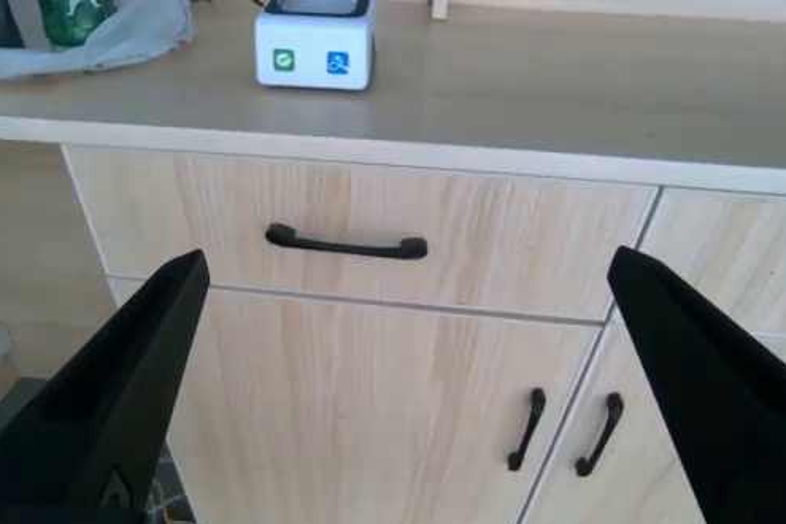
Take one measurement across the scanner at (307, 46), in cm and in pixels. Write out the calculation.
Physical span ≈ 9.2 cm
Opposite edges: (256, 46), (373, 46)
Span in the image = 373 - 256 = 117 px
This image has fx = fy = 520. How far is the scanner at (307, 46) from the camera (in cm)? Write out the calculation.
Distance = focal length × physical span / span in the image = 520 × 9.2 / 117 = 40.9 cm
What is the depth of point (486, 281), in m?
0.42
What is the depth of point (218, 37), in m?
0.53
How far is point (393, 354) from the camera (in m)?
0.49
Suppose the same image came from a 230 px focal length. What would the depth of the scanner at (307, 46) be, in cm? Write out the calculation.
Distance = focal length × physical span / span in the image = 230 × 9.2 / 117 = 18.1 cm
